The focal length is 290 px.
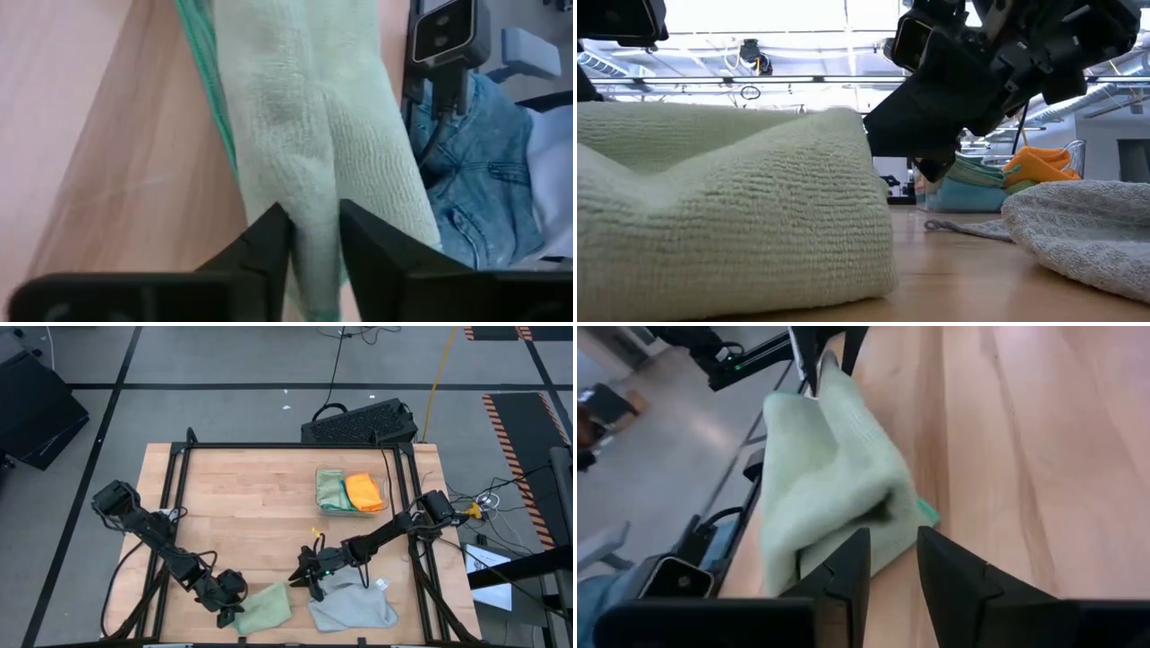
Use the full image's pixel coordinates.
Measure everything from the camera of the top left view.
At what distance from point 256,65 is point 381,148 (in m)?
0.062

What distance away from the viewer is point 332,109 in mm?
122

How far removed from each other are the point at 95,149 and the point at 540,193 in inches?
30.37

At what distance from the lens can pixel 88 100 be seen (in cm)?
11.8

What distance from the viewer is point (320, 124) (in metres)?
0.110

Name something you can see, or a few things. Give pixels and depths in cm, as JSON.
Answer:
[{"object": "towel", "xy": [313, 152], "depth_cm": 10.5}]

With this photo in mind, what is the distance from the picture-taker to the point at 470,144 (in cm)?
63.9

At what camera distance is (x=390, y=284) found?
0.210ft

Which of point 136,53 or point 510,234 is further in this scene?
point 510,234

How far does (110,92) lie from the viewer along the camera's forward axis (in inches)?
4.80

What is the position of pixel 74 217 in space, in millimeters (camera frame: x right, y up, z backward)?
(-83, -21, -111)

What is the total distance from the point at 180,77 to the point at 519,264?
81.2 cm

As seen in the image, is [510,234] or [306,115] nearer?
[306,115]

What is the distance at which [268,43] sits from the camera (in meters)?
0.116

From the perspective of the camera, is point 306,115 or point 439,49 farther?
point 439,49

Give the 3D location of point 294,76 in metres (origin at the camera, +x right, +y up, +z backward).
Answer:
(0.002, 0.034, -0.112)

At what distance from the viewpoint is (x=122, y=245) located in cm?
11.8

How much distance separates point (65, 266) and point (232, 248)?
0.273ft
